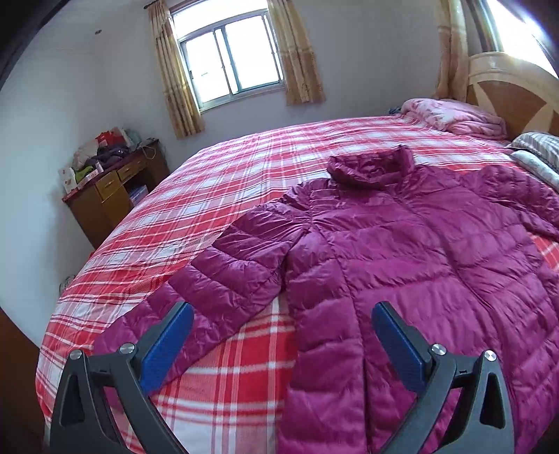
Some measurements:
Would pixel 130,233 be more than 38 inches from the camera in this shot? Answer: no
Where in the image can you see a red plaid bed? Answer: 217,195
Where in the image can you see the magenta quilted puffer jacket? Answer: 401,251
The cluttered wooden desk and pixel 258,350: which one is nearer to the camera? Answer: pixel 258,350
Pixel 363,243 vs pixel 133,118, which is nearer the lens? Answer: pixel 363,243
